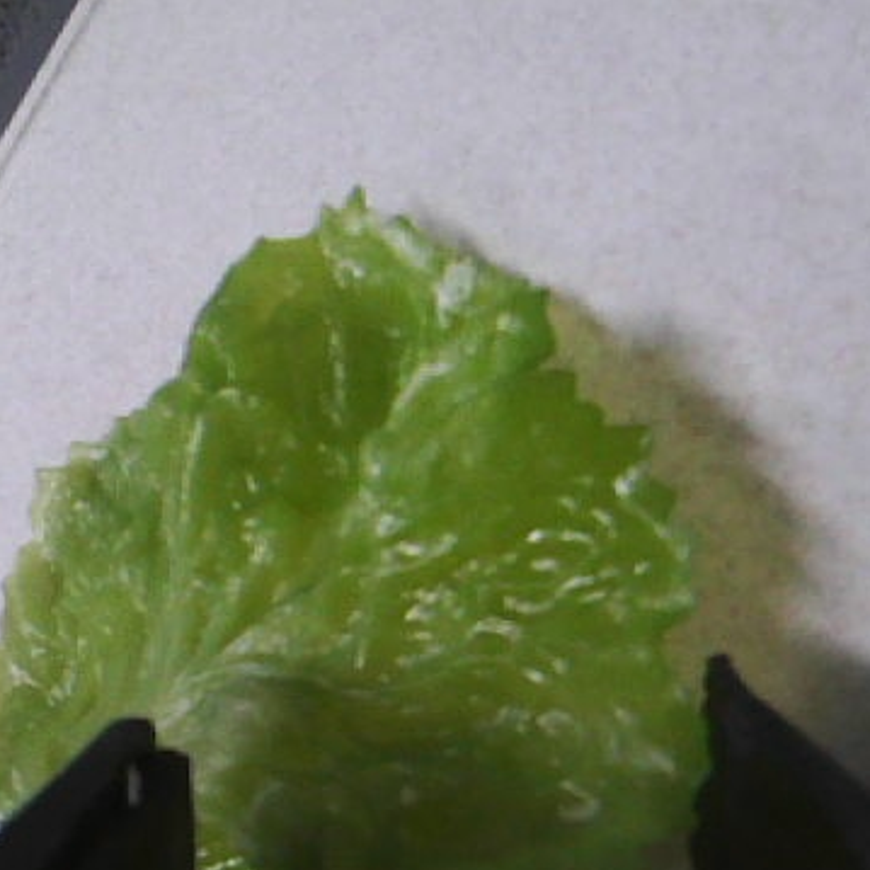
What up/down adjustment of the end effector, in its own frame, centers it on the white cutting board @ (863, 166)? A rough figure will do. up 55 millimetres
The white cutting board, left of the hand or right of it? right
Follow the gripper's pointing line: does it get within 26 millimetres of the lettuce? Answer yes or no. yes
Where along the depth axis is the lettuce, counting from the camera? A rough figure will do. 132 millimetres
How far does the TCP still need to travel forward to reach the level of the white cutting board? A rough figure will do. 43 millimetres
